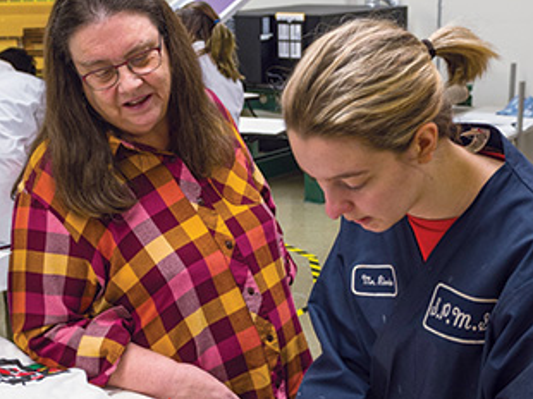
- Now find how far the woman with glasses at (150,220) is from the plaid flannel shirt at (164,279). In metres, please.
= 0.10
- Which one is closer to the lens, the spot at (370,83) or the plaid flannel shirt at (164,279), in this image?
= spot at (370,83)
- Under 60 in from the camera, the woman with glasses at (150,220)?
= No.
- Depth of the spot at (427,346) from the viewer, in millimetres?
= 1768
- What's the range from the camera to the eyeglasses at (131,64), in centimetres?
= 213
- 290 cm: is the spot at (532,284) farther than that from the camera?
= No.
